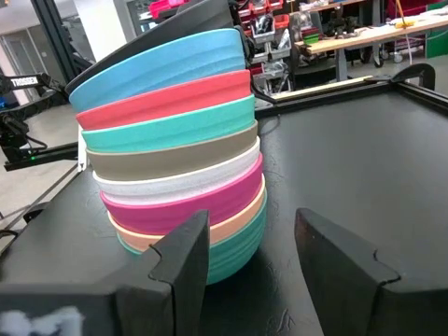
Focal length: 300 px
For pointing at the light blue bowl at (203,55), the required shift in the wrist image is up.
Lining my fingers up with the pink-red bowl at (149,219) takes a sideways move of 6 cm left.
The sideways and vertical offset from the gripper's axis to the turquoise bowl at (232,251) is 0 cm left and 9 cm down.
Projected onto the approach axis, the distance from the fingertips to the pink-red bowl at (149,219) comes to 9 cm.
Along the tool axis, the turquoise bowl at (232,251) sits beyond the tool tip by 11 cm.
Measured along the approach axis, the fingertips are short of the light blue bowl at (203,55) by 11 cm.
